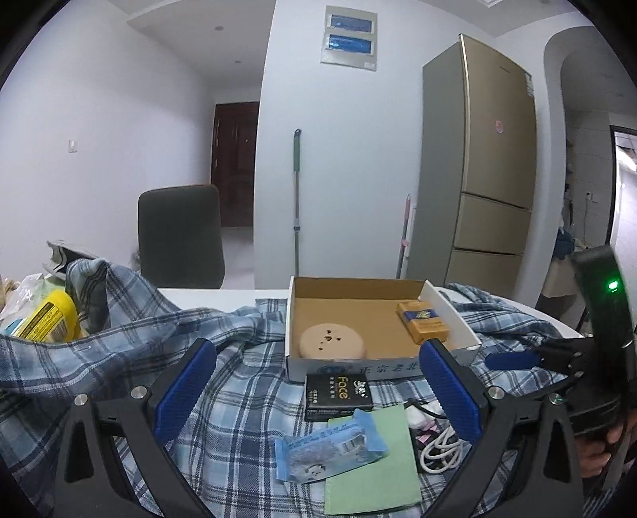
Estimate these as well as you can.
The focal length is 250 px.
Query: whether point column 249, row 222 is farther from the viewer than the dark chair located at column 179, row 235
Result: Yes.
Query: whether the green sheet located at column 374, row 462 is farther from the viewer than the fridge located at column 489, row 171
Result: No.
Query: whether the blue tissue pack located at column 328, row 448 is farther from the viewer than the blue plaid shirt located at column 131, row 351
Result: No.
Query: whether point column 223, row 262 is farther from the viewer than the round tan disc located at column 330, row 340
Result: Yes.
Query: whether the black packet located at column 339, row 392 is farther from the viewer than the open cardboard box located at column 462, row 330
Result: No.
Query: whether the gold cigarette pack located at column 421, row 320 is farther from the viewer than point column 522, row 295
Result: No.
